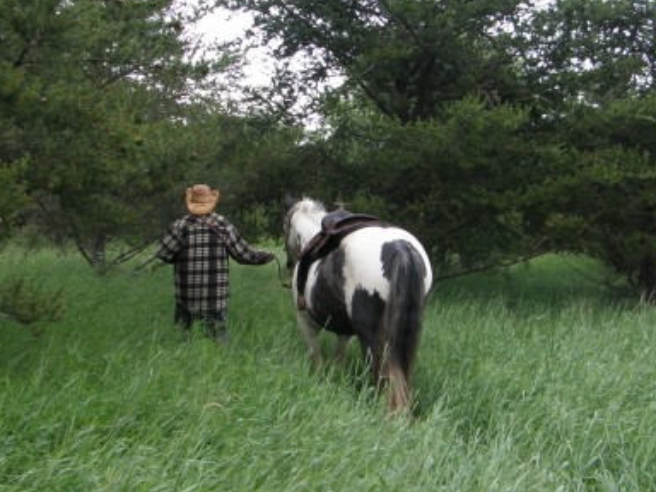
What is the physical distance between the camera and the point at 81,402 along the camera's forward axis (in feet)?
10.6

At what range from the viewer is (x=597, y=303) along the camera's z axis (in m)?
8.36

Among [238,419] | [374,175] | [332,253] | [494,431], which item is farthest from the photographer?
[374,175]

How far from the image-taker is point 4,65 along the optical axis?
347 centimetres

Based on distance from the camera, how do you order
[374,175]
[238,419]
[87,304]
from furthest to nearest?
1. [374,175]
2. [87,304]
3. [238,419]

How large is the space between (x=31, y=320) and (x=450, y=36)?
232 inches

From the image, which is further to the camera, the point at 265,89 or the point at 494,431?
the point at 265,89

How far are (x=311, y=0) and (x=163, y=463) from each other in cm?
635

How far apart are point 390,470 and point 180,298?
291 cm

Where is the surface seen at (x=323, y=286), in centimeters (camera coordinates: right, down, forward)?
(-3, 27, 486)

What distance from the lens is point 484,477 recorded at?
112 inches

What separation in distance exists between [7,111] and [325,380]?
7.41ft

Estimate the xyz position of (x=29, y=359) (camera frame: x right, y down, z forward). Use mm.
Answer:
(-1617, 616, 3933)

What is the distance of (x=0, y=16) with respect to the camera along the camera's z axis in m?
3.48

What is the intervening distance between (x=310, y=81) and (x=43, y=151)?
5.02 metres

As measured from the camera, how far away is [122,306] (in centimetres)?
612

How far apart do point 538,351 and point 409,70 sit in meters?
4.33

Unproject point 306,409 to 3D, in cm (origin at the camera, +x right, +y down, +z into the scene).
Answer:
(-11, 80, 359)

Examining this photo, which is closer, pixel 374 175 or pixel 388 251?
pixel 388 251

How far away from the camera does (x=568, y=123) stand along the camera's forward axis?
27.1ft

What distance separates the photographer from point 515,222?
293 inches

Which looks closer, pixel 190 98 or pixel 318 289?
pixel 318 289

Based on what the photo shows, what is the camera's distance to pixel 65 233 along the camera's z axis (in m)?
6.04
